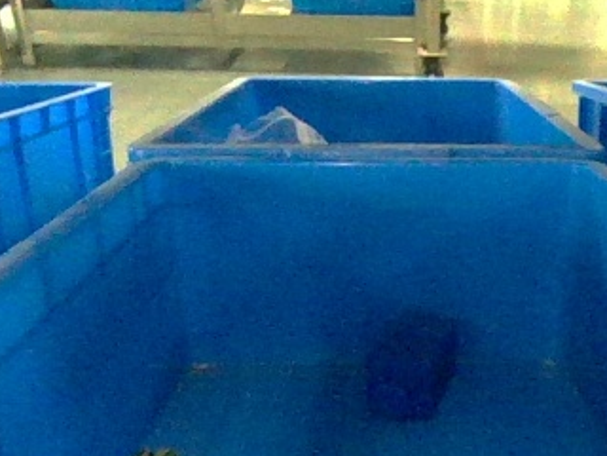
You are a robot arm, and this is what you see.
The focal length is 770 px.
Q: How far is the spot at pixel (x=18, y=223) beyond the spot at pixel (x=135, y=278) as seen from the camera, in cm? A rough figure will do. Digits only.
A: 29
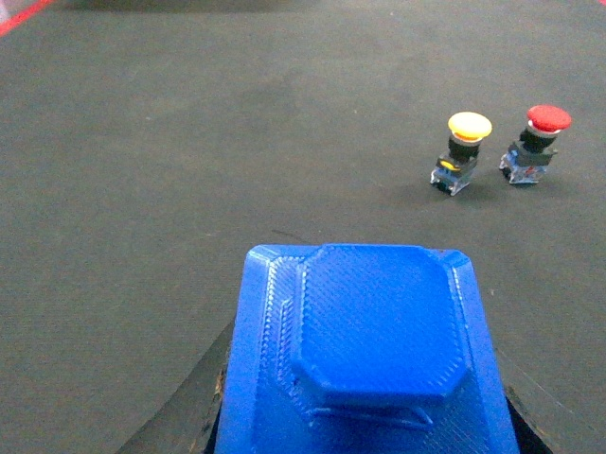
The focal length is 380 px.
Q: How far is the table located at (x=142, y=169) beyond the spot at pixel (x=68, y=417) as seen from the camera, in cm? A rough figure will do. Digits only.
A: 19
